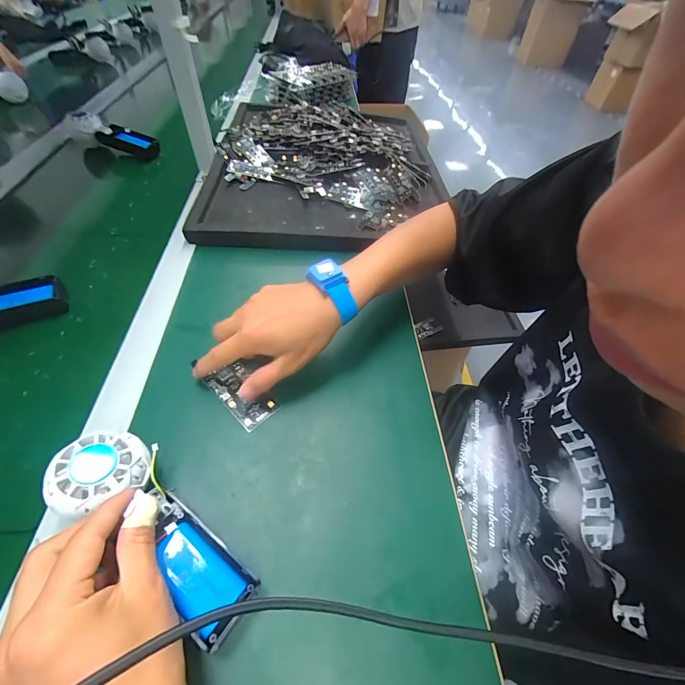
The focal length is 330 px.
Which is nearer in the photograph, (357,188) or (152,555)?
(152,555)

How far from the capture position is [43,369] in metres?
0.357

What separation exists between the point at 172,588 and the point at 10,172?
0.940 metres

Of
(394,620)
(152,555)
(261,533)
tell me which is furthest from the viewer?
(261,533)

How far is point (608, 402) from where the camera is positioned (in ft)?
0.731

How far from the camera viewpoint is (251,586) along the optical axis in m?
0.226

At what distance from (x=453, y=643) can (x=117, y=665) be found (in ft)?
0.706

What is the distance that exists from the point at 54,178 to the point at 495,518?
1.068 metres

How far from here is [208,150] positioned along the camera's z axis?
1.991 ft

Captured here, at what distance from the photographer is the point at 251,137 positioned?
62.2 centimetres

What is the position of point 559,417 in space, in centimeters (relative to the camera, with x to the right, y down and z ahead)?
(17.7, 6.1, 27.0)

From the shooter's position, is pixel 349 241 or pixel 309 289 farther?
pixel 349 241

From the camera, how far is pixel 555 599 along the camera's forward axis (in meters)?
0.278

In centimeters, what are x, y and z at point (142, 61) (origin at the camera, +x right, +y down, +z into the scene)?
(-76.5, -107.5, 126.8)

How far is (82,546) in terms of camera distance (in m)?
0.187

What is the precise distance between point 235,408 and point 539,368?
1.006 feet

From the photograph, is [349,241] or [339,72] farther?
[339,72]

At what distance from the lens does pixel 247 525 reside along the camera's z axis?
271mm

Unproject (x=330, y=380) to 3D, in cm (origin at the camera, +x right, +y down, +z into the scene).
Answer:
(-1.3, 4.2, 37.0)

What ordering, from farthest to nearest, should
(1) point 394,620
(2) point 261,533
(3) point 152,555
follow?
(2) point 261,533 > (3) point 152,555 > (1) point 394,620

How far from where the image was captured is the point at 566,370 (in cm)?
29.6

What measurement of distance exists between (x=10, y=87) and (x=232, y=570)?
3.789ft

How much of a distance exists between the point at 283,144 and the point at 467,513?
66.8 centimetres
